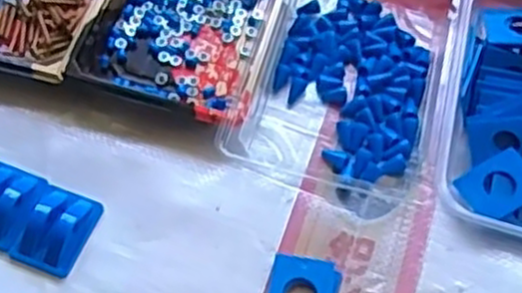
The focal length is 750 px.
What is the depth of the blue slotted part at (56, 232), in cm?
39.5
